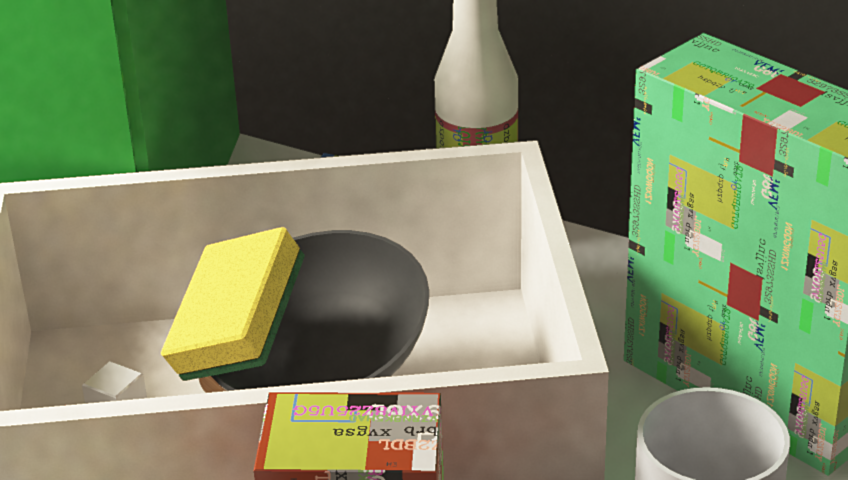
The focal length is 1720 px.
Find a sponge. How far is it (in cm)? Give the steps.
Location: (233, 305)
Endpoints: (205, 376), (266, 231)
Span in pixels = sqrt((266 - 205)**2 + (376 - 231)**2) = 157 px
Actual span ~ 10.4 cm
Depth = focal length * actual span / span in pixels = 1720 * 10.4 / 157 = 113.9 cm
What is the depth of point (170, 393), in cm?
116.6
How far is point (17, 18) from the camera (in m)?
1.12
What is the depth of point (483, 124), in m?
1.23
